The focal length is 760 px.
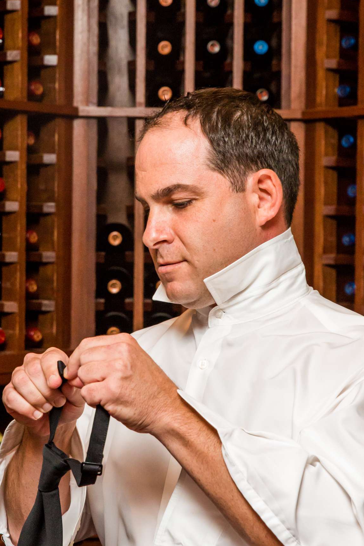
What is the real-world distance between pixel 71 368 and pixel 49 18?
1.76 m

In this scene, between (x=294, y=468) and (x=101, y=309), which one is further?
(x=101, y=309)

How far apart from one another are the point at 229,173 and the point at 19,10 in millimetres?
1382

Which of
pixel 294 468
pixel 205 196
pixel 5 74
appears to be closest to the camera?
pixel 294 468

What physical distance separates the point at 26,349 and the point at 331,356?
148 centimetres

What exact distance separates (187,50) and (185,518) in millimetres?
1741

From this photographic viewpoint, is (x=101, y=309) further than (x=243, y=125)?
Yes

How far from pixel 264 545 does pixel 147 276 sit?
167cm

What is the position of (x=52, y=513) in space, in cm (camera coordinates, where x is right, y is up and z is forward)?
(-19, -35, 111)

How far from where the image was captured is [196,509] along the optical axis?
1.18m

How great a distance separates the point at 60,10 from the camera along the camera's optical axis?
8.13ft

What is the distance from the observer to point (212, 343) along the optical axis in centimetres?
138

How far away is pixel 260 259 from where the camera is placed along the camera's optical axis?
1.33 metres

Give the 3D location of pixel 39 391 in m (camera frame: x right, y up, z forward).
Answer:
(-0.22, -0.18, 1.14)

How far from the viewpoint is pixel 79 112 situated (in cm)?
252

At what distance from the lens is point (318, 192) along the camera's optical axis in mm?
2535

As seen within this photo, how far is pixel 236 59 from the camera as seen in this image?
2.52m

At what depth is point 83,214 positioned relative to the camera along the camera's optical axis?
2547 millimetres

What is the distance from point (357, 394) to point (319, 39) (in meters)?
1.73

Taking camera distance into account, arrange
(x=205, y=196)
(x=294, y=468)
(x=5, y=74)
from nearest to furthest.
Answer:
1. (x=294, y=468)
2. (x=205, y=196)
3. (x=5, y=74)

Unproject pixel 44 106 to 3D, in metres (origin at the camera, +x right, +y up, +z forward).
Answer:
(-0.45, 0.54, 2.42)

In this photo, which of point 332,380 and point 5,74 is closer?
point 332,380

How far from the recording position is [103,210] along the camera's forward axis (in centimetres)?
260
